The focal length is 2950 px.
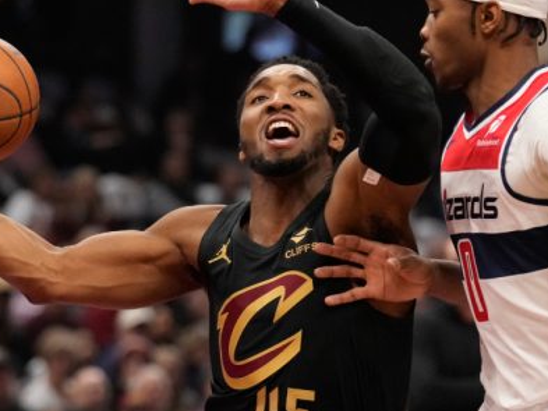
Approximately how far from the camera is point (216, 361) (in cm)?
897

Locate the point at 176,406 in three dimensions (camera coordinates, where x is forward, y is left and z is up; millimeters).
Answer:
(19725, 652, -1340)

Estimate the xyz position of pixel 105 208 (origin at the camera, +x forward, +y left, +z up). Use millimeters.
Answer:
(23792, 1357, -23)

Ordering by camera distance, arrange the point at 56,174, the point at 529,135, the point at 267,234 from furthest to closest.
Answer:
1. the point at 56,174
2. the point at 267,234
3. the point at 529,135

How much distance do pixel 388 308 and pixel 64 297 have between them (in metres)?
1.05

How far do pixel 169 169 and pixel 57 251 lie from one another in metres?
16.1

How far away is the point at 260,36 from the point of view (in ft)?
99.3

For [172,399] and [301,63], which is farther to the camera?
[172,399]

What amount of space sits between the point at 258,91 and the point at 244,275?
589 millimetres

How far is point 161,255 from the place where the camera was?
9343 millimetres

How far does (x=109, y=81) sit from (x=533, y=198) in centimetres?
2117

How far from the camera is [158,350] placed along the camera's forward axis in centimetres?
2084

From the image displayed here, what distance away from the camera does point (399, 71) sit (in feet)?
26.8

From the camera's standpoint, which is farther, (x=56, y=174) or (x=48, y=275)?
(x=56, y=174)

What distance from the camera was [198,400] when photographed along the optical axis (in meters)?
20.7

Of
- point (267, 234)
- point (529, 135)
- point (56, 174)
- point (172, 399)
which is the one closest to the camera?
point (529, 135)

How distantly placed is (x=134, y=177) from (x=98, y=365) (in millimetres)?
4506

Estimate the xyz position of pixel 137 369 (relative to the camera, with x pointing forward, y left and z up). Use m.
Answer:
(19.82, 0.92, -1.10)

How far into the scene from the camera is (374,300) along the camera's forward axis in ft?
28.9

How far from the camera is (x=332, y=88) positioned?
9.29 meters

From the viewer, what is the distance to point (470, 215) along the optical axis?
805 cm

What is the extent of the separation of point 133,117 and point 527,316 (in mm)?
19690
